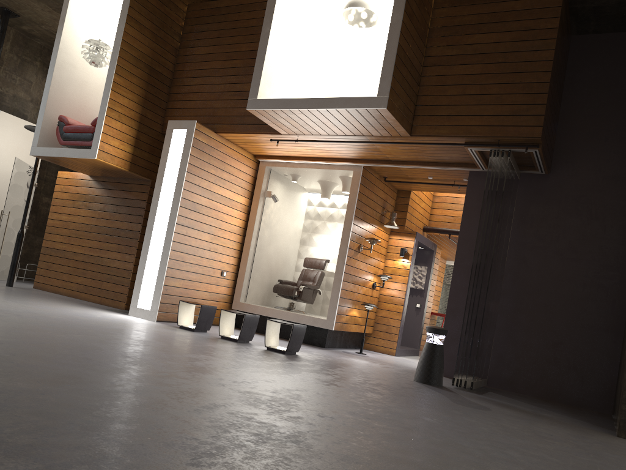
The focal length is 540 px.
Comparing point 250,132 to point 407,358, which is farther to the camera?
point 407,358

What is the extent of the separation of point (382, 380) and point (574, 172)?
403 centimetres

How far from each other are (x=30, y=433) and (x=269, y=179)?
792 centimetres

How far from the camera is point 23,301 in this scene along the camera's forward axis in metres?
7.43

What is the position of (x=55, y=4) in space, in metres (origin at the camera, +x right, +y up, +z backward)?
(-4.60, 4.60, -9.67)

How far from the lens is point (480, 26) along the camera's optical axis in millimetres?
6853

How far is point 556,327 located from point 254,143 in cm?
529

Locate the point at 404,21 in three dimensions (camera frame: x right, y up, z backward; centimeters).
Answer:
(108, 285, -642)

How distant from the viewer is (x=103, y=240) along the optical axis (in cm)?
948

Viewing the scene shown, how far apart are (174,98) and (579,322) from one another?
7.14 metres

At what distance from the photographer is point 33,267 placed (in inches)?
479

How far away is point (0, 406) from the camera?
8.15ft

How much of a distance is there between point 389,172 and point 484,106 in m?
2.59

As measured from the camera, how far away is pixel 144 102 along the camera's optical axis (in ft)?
28.9

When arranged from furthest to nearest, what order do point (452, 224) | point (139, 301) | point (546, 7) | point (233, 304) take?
point (452, 224), point (233, 304), point (139, 301), point (546, 7)

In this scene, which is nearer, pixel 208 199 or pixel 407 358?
pixel 208 199

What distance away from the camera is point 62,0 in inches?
373

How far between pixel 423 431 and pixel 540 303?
14.5 ft

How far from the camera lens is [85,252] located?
380 inches

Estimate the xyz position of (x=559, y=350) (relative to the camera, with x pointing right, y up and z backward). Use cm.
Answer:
(326, -117, -717)

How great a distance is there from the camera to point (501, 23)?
6.73 meters

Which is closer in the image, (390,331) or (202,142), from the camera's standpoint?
(202,142)

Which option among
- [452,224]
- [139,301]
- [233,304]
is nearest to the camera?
[139,301]
